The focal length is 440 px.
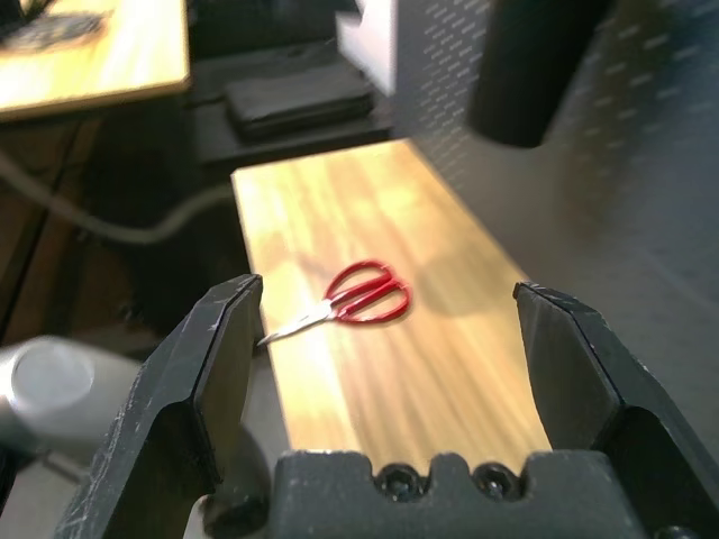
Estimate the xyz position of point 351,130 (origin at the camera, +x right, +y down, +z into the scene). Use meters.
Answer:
(-0.008, -0.319, 1.016)

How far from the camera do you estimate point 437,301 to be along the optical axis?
18.99 inches

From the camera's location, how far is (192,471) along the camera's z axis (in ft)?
0.281

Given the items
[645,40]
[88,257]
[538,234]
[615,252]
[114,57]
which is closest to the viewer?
[645,40]

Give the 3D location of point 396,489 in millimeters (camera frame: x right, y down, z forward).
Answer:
(6, 30, 61)

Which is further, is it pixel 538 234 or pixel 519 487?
pixel 538 234

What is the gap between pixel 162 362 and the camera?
0.086m

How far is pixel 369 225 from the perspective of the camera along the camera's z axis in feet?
1.919

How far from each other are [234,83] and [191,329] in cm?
117.1

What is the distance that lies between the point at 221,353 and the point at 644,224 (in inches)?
13.56

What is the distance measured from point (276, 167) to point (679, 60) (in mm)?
533

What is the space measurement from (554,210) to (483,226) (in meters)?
0.140

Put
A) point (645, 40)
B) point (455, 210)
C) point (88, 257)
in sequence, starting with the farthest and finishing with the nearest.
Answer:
1. point (88, 257)
2. point (455, 210)
3. point (645, 40)

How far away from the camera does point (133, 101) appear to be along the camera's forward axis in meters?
0.738

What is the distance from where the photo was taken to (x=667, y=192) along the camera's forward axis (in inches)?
12.06

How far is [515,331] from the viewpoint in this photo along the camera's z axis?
17.59 inches

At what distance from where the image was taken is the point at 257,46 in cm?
141.6

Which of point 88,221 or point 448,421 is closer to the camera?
point 448,421

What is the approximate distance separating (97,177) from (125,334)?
540 millimetres

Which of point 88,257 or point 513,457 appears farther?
point 88,257

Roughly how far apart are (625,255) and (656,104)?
4.53 inches

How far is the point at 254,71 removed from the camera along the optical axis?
4.171 feet

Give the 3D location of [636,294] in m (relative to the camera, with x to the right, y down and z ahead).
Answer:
(0.224, 0.019, 0.354)
